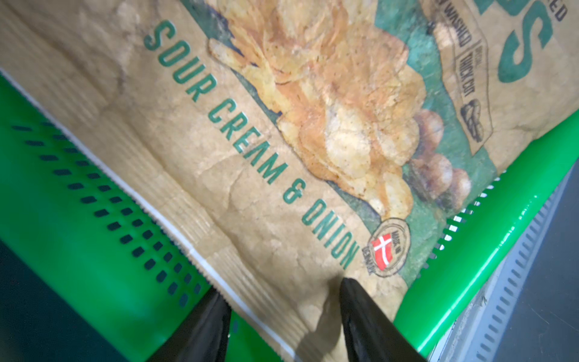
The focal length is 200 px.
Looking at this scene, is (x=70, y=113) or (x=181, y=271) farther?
(x=181, y=271)

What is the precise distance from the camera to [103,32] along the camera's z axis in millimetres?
69

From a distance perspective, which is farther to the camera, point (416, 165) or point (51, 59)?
point (416, 165)

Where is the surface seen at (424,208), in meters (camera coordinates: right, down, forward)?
(0.074, 0.017, 0.108)

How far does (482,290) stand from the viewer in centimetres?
23.1

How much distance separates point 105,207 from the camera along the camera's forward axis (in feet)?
0.27

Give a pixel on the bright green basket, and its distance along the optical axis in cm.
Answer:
[93,219], 7.7 cm

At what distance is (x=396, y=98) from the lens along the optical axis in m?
0.10

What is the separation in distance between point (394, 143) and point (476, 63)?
0.05 m

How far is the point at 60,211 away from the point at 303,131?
0.309 feet

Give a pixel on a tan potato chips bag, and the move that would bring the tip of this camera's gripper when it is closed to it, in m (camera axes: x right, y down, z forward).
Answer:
(282, 131), offset (-0.002, -0.068, -0.007)

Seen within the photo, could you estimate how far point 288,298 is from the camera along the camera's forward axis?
0.284ft

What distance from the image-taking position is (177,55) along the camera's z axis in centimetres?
7.5

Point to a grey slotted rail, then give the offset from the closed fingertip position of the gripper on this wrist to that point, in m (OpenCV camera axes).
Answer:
[516, 297], offset (0.275, 0.086, 0.146)

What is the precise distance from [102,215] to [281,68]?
9.1 centimetres

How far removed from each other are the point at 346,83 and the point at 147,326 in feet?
0.40

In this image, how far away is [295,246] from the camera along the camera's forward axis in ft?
0.29

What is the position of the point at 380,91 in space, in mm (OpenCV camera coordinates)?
(43, -36, 94)

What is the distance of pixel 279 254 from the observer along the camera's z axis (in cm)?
8.5
